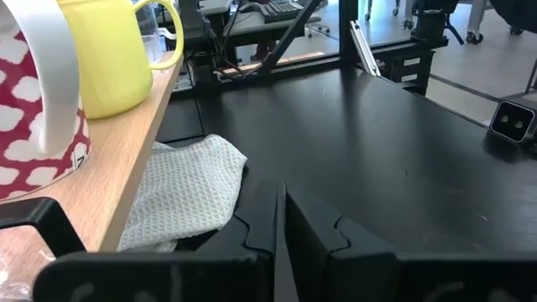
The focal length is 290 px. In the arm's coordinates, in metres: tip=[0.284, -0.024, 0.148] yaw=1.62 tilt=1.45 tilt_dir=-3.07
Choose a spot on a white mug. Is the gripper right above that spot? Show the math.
White mug: at (18, 96)
Going straight down, the gripper lands: below the picture
Error right in the picture ~ -0.109 m
Error up in the picture ~ 0.032 m
Picture right, in the arm's axes = (cos(yaw), sin(yaw)) = (cos(1.62), sin(1.62)) = (-0.049, 0.999)
Picture up, in the arm's axes = (-sin(yaw), cos(yaw)) = (-0.999, -0.049)
Move = error right * picture right + error up * picture up = -0.109 * (-0.049, 0.999) + 0.032 * (-0.999, -0.049) = (-0.027, -0.110) m
New position = tip + move = (0.284, -0.024) + (-0.027, -0.110) = (0.257, -0.134) m
Length of the move = sqrt((-0.027)**2 + (-0.110)**2) = 0.113 m
Lined up (within 0.02 m)? 0.113 >= 0.02, so no
